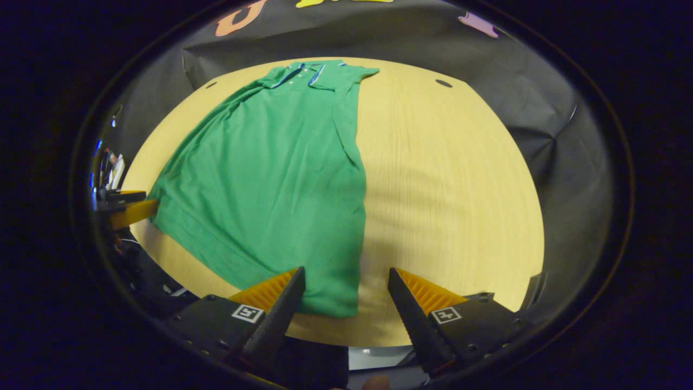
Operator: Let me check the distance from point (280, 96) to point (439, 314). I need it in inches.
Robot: about 15.6 inches
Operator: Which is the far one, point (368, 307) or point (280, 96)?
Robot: point (280, 96)
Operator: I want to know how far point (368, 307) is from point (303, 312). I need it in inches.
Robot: about 2.4 inches
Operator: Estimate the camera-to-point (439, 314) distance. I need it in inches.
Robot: about 2.4 inches
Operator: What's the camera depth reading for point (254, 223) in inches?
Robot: about 6.3 inches
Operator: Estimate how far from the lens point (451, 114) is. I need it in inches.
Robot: about 10.3 inches
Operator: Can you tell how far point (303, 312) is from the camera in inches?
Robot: about 4.9 inches
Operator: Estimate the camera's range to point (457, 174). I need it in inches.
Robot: about 7.7 inches
